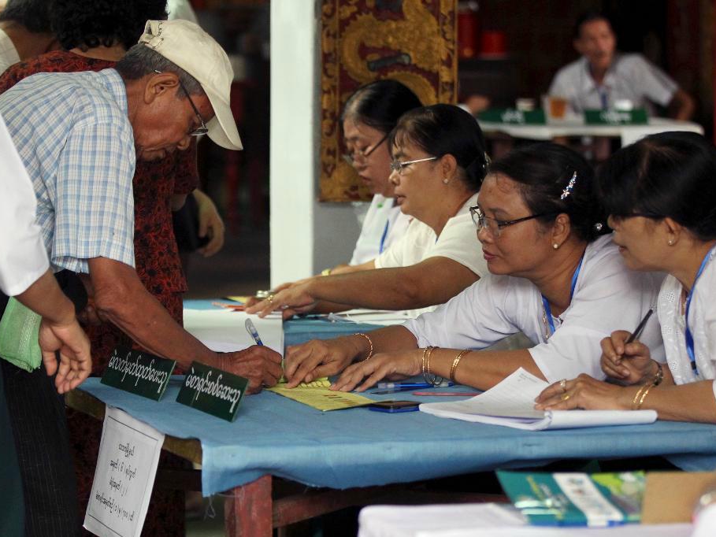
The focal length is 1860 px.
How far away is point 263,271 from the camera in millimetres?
15627

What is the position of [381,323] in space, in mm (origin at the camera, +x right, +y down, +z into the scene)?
(79, 182, 6204)

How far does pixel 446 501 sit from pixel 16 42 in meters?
3.20

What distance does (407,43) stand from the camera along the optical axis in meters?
7.98

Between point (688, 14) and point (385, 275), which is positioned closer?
point (385, 275)

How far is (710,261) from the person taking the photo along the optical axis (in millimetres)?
4007

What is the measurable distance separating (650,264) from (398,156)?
213 centimetres

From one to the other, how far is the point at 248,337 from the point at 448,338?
701 millimetres

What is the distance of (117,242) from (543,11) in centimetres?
1628

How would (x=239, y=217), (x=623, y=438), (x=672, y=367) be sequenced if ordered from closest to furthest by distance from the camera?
(x=623, y=438)
(x=672, y=367)
(x=239, y=217)

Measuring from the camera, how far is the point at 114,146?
382 centimetres

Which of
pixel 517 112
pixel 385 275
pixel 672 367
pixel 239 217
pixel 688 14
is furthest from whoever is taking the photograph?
pixel 239 217

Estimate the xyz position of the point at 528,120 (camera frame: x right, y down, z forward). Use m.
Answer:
(1.22, -1.06, 13.32)

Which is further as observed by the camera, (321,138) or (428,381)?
(321,138)

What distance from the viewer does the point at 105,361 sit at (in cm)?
504

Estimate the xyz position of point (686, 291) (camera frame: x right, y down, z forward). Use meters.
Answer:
(0.74, 0.05, 4.22)

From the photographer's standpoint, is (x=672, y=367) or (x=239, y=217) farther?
(x=239, y=217)

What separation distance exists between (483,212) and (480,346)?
50cm

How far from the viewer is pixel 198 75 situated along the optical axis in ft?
13.4

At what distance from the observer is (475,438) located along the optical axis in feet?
11.4

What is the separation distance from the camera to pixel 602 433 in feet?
11.9

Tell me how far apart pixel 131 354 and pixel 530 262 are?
1053mm

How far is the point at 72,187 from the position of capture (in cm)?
376
